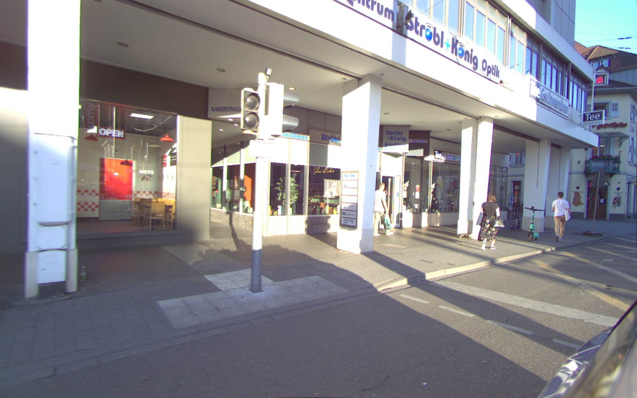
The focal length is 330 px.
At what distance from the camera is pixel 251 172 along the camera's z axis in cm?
1289

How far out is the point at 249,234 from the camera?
10.2 meters

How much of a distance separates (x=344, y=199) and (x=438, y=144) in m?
9.53

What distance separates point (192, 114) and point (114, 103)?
180 centimetres

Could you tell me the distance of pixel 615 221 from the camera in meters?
23.2

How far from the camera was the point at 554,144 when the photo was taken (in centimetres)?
1738

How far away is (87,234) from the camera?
24.3ft

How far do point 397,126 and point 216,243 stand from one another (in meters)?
8.64

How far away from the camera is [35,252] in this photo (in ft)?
13.9

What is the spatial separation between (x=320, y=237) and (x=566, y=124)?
1152 centimetres

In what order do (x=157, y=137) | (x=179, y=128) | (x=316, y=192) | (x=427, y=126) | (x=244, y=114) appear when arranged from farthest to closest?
(x=316, y=192), (x=427, y=126), (x=157, y=137), (x=179, y=128), (x=244, y=114)

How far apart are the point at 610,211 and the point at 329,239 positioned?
2938 centimetres

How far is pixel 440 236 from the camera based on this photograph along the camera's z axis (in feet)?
37.8

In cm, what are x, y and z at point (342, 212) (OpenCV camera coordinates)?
(71, 43, 838)

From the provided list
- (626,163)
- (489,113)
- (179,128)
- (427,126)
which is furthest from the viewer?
(626,163)

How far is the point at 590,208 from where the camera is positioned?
27309 mm

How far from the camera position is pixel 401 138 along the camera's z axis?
1333 cm

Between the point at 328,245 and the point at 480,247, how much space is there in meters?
4.59

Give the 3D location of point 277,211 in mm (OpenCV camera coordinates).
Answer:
(-1254, 541, 11213)

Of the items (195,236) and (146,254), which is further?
(195,236)

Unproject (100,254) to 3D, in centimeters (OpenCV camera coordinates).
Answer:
(-434, 116, 669)

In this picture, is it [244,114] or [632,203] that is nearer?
[244,114]
